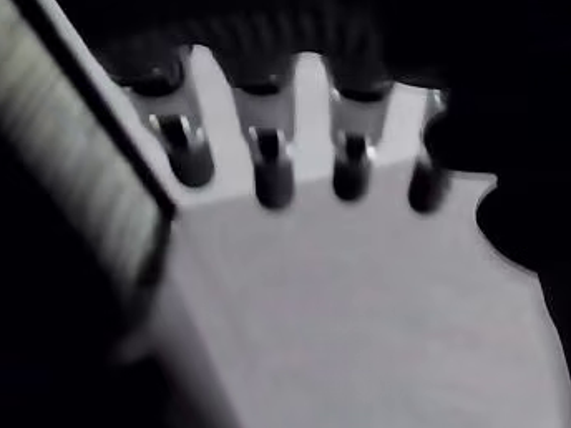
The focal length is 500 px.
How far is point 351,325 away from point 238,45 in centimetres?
82.0

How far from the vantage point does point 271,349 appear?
2.903 feet

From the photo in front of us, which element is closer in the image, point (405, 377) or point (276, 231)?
point (405, 377)

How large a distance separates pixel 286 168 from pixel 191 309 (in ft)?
2.83

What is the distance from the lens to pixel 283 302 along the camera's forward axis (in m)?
0.96

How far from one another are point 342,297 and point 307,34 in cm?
86.9

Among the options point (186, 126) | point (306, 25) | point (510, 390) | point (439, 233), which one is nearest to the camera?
point (306, 25)

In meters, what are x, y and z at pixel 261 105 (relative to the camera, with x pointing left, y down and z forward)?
(0.008, -0.035, 0.172)

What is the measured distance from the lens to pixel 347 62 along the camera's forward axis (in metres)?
0.10

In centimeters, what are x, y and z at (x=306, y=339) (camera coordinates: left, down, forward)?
(-3.5, 22.7, 88.2)

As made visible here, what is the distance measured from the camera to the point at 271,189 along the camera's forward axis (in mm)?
212

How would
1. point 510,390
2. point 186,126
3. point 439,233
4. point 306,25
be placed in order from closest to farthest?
point 306,25
point 186,126
point 510,390
point 439,233

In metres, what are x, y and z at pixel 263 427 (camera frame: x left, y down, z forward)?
(0.039, 0.345, 0.774)

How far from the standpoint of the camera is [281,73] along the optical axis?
140 millimetres

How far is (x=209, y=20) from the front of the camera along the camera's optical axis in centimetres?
8.8

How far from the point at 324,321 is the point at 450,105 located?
2.783 feet

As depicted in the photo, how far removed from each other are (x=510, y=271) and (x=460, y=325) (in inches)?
5.86

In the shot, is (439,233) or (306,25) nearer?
(306,25)

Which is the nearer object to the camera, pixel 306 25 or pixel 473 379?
pixel 306 25

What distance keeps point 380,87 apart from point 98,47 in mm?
65

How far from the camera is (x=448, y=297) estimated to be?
0.86 metres

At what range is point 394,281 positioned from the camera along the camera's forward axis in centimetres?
92.3

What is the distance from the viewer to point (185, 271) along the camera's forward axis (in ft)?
3.64
